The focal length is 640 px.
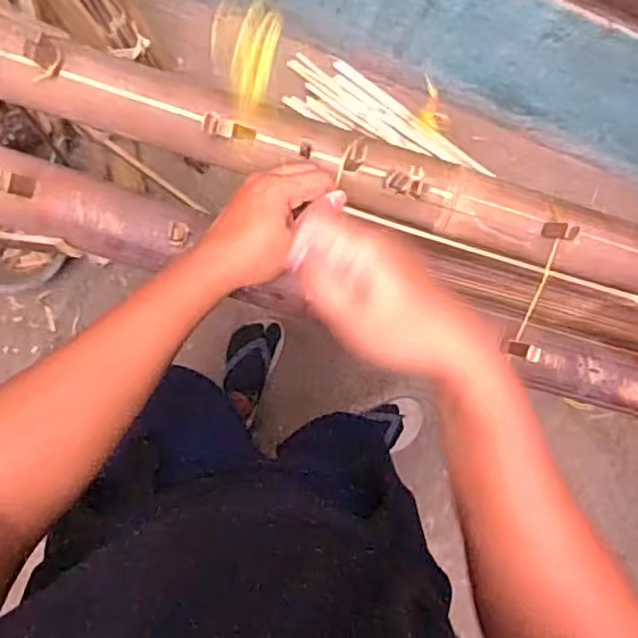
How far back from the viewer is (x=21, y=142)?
1.243m

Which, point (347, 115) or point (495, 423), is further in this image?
point (347, 115)

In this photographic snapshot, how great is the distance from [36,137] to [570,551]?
1206 millimetres

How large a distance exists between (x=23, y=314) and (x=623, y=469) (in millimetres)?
1568

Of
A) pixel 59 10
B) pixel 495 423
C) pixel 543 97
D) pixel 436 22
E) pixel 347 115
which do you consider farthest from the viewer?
pixel 347 115

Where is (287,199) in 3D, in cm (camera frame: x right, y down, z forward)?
(-2.6, -9.8, 53.0)

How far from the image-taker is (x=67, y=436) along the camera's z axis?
1.384ft

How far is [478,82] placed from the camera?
127.2cm

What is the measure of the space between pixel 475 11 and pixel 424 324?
31.73 inches

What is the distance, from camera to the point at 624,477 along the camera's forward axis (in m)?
1.712

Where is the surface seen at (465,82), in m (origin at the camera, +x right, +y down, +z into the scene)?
(0.296, -0.477, 1.303)

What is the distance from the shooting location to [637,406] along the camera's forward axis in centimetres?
63.6

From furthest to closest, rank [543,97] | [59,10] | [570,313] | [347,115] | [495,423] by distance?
1. [347,115]
2. [543,97]
3. [59,10]
4. [570,313]
5. [495,423]

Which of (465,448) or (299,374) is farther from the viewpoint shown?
(299,374)

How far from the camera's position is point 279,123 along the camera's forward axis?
139.7cm

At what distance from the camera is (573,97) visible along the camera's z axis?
1214 millimetres

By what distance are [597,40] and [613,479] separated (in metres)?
1.156

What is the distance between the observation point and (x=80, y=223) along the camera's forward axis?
1.917 ft

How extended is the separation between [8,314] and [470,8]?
112.9 cm

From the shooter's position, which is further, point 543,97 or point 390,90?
point 390,90

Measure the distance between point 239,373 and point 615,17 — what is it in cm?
100.0

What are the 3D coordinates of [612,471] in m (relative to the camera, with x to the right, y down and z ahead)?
(0.776, 0.403, 1.694)

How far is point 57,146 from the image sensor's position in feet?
4.280
